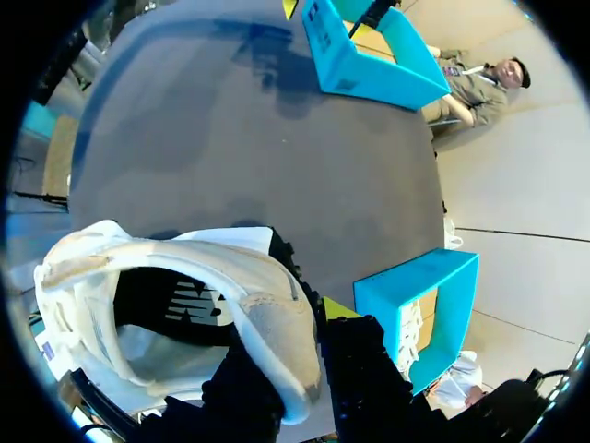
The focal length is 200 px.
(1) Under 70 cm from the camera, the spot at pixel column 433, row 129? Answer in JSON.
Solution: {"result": false}
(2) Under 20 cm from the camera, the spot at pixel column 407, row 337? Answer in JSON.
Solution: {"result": false}
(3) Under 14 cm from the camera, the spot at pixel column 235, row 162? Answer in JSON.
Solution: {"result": false}
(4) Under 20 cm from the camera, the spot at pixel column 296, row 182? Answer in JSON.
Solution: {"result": false}
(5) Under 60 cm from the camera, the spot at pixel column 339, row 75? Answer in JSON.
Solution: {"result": true}
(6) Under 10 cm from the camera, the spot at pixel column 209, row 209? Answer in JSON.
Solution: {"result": false}
